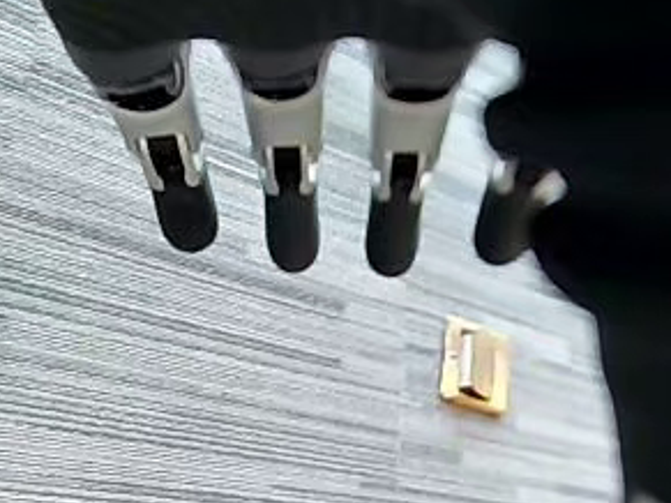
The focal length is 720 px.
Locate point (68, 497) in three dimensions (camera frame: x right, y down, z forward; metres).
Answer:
(-0.237, 0.219, 0.639)

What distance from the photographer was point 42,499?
2.062 ft

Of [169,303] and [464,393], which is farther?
[464,393]

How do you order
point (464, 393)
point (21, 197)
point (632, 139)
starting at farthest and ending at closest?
point (464, 393), point (21, 197), point (632, 139)

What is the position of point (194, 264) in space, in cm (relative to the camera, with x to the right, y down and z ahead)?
(-14.2, 1.6, 76.0)

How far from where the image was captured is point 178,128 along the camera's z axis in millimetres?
159

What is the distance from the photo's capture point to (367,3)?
0.307 ft

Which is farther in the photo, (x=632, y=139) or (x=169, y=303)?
(x=169, y=303)

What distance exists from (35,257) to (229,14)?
0.638 metres

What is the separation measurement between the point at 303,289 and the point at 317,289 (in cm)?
1.7

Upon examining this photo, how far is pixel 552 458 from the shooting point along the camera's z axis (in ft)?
3.101

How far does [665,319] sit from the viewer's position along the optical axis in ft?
0.182

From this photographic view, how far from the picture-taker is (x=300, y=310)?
810 millimetres

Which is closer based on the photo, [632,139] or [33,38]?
[632,139]

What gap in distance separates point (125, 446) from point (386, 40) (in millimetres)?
637

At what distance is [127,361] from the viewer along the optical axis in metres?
0.699

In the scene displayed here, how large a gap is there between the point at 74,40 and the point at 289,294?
691mm

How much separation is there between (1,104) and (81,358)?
0.235 m

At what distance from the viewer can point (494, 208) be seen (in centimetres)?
16.4

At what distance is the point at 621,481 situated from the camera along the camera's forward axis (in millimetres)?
67

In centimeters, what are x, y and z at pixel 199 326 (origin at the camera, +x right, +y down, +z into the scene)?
(-13.7, 7.8, 74.4)

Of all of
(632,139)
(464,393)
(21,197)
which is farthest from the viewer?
(464,393)

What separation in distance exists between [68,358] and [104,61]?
595 millimetres
